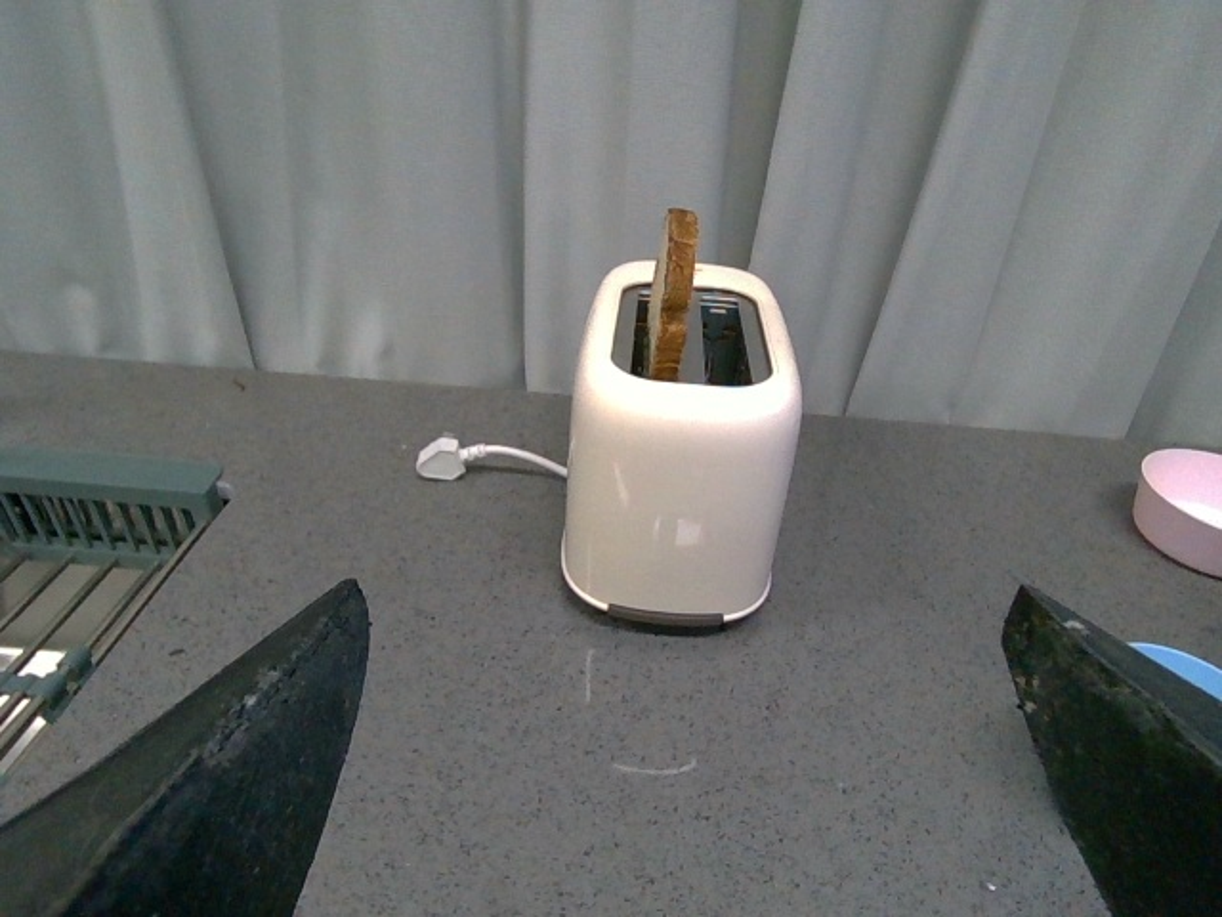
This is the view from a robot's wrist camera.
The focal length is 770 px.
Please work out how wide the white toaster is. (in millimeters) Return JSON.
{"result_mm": 120}
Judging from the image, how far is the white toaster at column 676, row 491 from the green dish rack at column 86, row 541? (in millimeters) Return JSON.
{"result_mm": 486}
